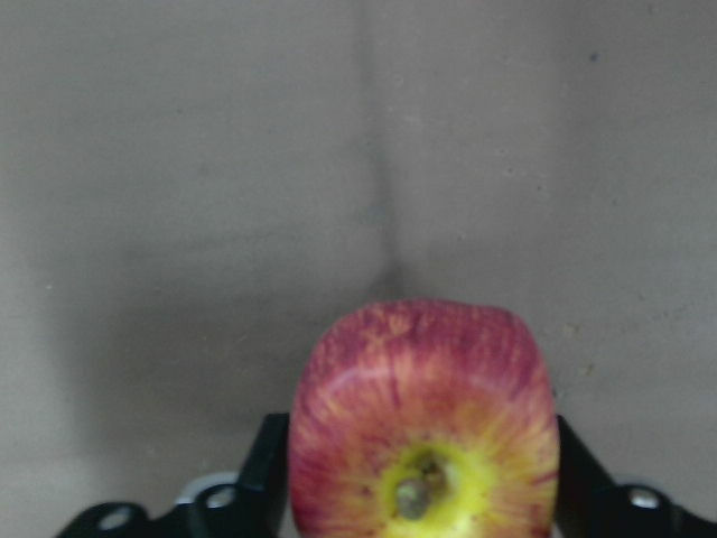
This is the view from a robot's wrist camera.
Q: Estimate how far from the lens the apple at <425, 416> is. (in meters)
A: Depth: 0.111 m.
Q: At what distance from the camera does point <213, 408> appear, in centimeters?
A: 20.5 cm from the camera.
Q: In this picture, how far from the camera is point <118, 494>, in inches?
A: Looks like 8.3 in.
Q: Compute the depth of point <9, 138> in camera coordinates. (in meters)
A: It's 0.190 m away.
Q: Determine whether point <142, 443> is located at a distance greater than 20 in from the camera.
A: nope
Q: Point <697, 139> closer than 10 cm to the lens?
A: nope
